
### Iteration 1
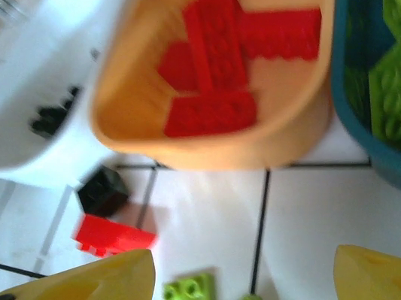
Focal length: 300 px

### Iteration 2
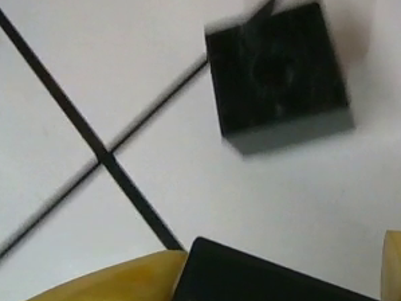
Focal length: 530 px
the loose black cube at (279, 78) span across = 3.1 cm.
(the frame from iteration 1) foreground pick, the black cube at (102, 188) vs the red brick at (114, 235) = The red brick.
